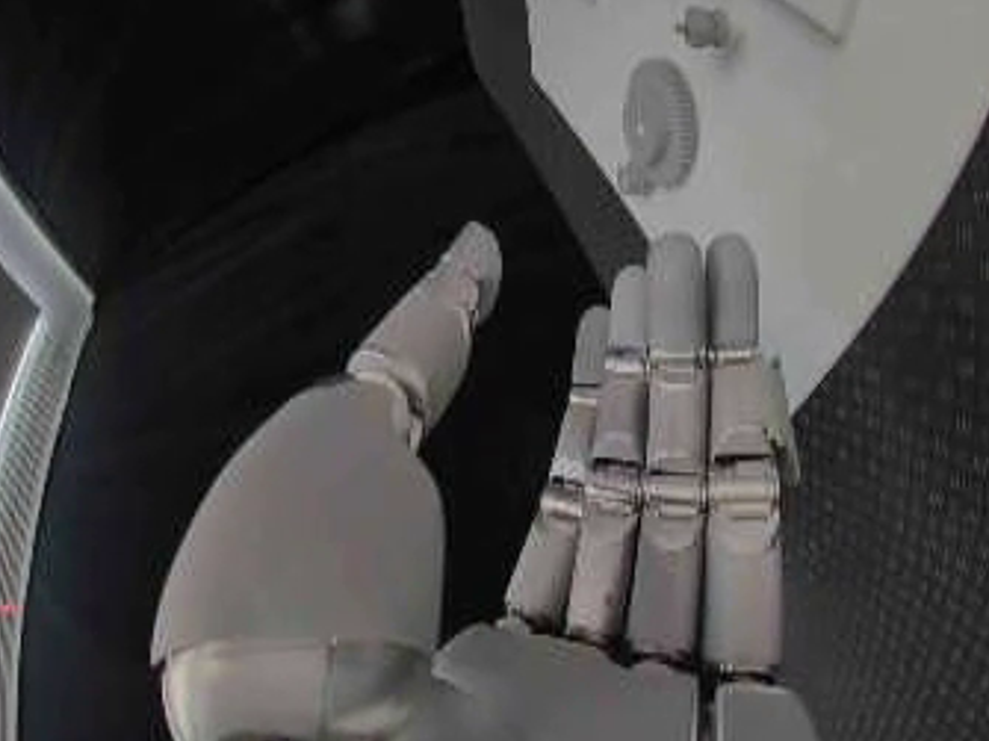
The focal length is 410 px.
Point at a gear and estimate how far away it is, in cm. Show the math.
Location: (656, 125)
Edge pixels: (655, 192), (666, 60)
Span in pixels = √((666 − 655)² + (192 − 60)²) = 132 px
Real span ≈ 6.5 cm
Depth = focal length × real span ÷ span in pixels = 410 × 6.5 ÷ 132 = 20.2 cm
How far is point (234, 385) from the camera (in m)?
0.906
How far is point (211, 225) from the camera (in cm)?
116.2
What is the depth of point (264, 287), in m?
1.012
